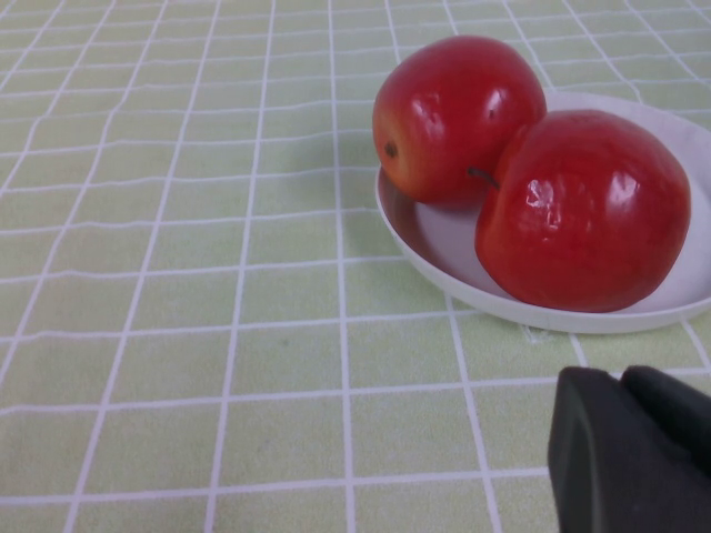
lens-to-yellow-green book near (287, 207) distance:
not in this picture
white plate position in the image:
(444, 250)
